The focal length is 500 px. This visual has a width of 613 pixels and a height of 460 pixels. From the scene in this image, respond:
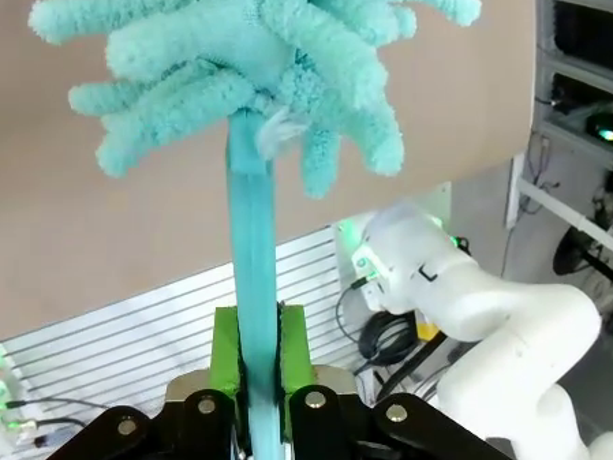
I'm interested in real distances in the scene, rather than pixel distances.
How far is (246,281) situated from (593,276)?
3.23 meters

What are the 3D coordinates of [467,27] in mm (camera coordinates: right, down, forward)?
(206, -250, 567)

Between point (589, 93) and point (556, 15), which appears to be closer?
point (556, 15)

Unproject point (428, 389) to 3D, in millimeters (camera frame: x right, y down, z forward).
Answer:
(256, 330, 977)

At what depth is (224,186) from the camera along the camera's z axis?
54.3 cm

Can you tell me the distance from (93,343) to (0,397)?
19.1 centimetres

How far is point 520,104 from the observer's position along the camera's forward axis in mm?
666

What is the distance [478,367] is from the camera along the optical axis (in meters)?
0.59

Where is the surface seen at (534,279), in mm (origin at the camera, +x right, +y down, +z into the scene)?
(1238, 267, 2493)

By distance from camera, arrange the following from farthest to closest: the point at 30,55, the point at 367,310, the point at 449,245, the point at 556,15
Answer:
the point at 556,15
the point at 367,310
the point at 449,245
the point at 30,55

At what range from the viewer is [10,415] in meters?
0.68

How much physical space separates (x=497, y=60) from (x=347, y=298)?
1.631 ft

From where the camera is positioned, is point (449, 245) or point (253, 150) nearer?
point (253, 150)

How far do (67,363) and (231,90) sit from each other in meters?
0.79

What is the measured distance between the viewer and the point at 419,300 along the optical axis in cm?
74.6

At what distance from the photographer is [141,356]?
0.80m

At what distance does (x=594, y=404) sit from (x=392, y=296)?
266.5 cm

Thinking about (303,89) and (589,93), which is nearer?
(303,89)

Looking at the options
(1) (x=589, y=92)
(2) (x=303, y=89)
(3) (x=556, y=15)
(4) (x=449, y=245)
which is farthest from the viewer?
(1) (x=589, y=92)

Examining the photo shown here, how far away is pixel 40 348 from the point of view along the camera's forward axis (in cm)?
70.7

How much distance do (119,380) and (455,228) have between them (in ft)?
5.16

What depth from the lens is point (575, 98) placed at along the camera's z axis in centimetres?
171.4

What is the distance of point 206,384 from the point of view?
119 millimetres
